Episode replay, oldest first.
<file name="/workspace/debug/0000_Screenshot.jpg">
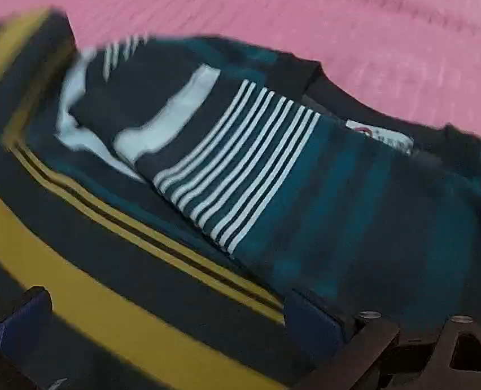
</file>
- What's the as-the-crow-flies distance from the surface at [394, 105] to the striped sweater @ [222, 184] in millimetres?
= 141
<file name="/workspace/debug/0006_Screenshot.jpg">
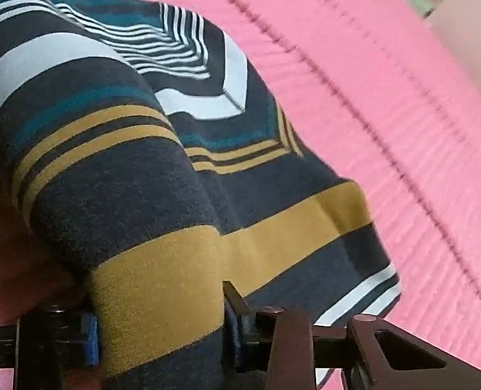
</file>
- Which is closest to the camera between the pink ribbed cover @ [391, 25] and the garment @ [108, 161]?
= garment
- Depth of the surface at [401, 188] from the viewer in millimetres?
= 472
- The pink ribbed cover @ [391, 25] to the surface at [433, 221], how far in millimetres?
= 601
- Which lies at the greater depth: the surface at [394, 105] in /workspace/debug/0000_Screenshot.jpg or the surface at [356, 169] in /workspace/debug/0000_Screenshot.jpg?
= surface at [394, 105] in /workspace/debug/0000_Screenshot.jpg
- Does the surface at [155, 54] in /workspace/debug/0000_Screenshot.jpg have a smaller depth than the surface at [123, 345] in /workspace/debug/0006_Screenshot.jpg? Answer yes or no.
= no
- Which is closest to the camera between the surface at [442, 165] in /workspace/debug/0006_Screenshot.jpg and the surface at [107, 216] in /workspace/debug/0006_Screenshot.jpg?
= surface at [107, 216] in /workspace/debug/0006_Screenshot.jpg
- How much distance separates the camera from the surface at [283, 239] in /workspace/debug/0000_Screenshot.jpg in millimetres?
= 213
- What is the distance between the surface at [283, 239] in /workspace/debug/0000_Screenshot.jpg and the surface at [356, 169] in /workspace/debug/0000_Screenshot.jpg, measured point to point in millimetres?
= 65
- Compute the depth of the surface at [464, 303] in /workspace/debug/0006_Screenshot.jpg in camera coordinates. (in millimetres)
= 434
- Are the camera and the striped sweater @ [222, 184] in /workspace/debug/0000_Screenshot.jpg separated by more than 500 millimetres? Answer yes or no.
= no
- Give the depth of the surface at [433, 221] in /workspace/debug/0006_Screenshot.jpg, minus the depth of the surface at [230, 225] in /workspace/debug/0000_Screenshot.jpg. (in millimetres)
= 272
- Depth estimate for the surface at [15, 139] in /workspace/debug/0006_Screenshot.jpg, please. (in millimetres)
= 112
